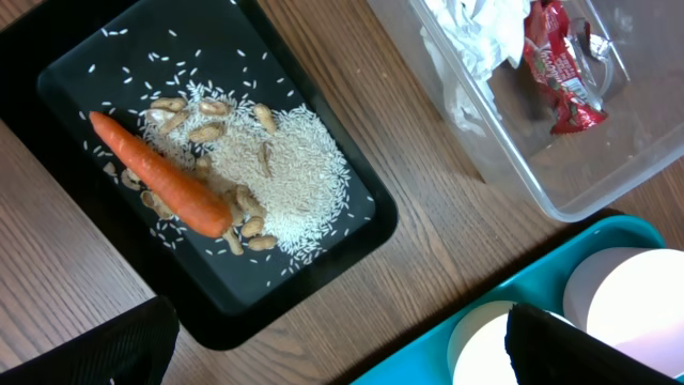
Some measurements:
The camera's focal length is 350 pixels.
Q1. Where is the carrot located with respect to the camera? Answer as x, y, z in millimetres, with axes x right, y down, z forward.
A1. (-114, 3, 256)

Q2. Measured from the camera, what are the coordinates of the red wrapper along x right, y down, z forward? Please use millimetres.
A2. (151, -98, 252)

